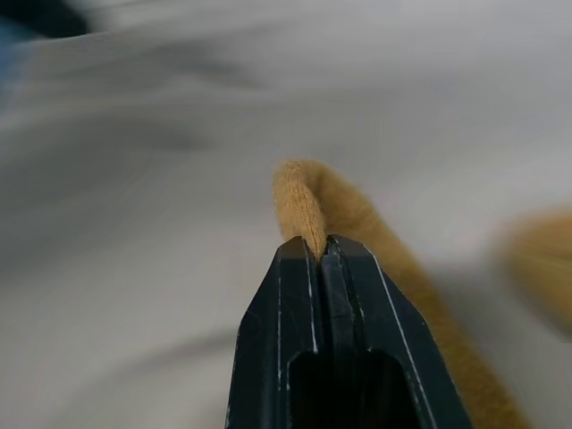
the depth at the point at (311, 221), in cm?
9
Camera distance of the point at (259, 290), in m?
0.07
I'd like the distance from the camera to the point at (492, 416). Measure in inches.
3
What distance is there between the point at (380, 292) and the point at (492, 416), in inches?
2
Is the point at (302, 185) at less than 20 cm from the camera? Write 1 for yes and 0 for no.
1
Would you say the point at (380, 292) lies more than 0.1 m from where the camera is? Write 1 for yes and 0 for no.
0
